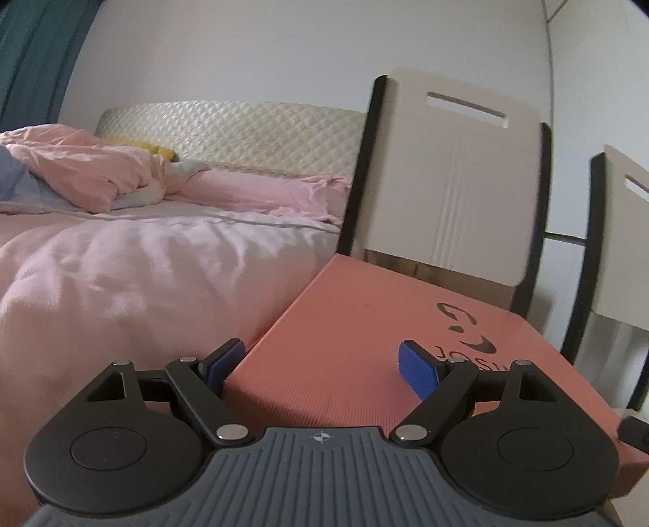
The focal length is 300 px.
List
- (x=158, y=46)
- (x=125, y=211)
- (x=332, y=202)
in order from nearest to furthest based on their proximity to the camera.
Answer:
(x=125, y=211) < (x=332, y=202) < (x=158, y=46)

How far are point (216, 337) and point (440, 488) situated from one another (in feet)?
0.529

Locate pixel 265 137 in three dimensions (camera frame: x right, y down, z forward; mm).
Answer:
(-245, -590, 1227)

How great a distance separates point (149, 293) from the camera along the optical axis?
0.520 ft

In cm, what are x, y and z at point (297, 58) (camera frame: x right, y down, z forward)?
(-11.9, -107.1, 124.7)

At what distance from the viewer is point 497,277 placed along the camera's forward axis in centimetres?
42.8

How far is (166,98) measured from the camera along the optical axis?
1405 mm

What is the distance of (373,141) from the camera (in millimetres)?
452

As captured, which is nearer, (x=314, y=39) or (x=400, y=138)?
(x=400, y=138)

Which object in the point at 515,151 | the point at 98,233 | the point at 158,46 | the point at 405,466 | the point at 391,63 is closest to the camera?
the point at 405,466

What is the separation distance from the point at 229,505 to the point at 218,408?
1.36 inches

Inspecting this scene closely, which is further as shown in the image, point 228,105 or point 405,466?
point 228,105

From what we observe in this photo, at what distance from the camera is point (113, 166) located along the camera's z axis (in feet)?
1.660

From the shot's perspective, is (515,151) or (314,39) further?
(314,39)

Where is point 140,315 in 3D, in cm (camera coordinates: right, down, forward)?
(-9.4, 2.3, 13.6)

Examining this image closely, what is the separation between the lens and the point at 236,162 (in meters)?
1.262

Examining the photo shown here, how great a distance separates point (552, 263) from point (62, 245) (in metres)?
1.435

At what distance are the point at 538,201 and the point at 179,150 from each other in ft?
4.901

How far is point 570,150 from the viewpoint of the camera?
90.8cm

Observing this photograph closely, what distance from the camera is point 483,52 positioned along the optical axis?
1061 millimetres

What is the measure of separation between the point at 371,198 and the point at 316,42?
4.253 feet

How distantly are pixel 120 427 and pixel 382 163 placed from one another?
473 mm

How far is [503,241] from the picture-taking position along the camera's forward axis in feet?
1.382
